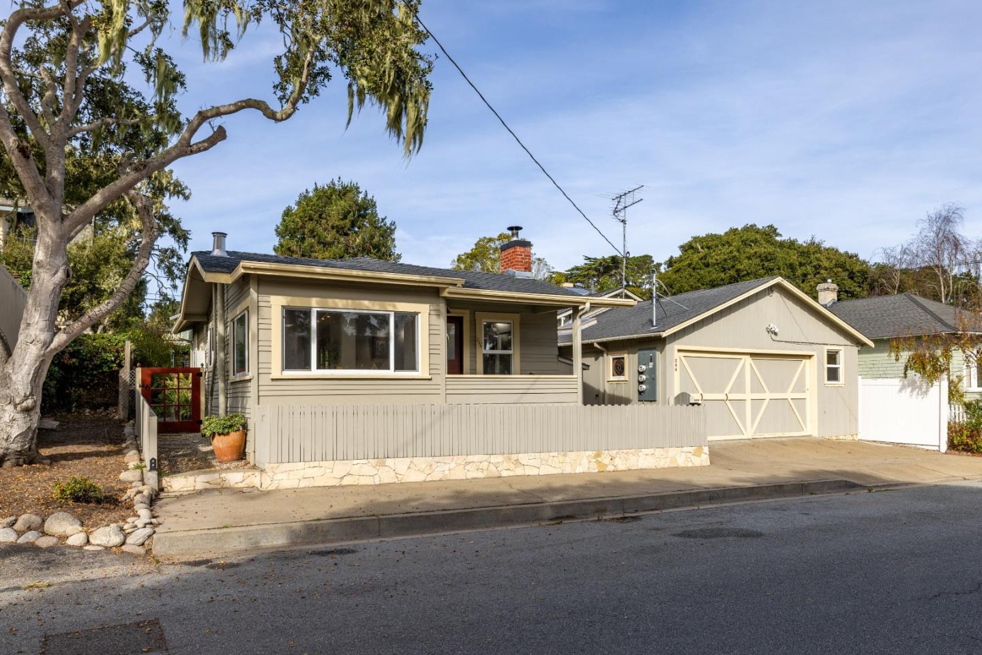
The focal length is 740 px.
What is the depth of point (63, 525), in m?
7.84
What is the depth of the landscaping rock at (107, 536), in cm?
766.8
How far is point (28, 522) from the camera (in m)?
7.83
